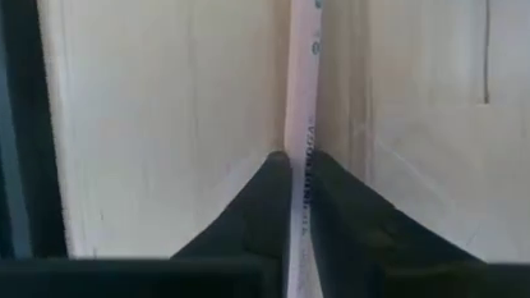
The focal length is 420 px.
The plain wood pencil located at column 302, row 40 lies roughly 1.5 inches from the fingertips.
